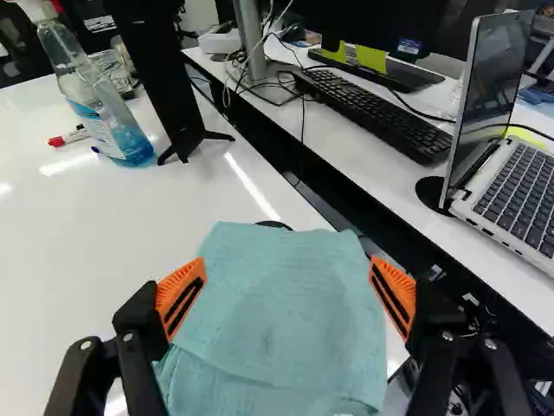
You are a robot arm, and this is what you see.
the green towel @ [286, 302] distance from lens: 8.2 in.
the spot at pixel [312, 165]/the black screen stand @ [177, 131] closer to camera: The black screen stand @ [177, 131].
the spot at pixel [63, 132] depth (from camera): 18.0 in.
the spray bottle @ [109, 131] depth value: 12.9 in.
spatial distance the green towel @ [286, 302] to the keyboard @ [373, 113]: 16.6 in.
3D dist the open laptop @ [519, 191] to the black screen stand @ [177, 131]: 21.1 in.
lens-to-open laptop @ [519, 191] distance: 12.5 in.
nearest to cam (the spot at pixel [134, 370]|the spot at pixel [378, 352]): The spot at pixel [134, 370].
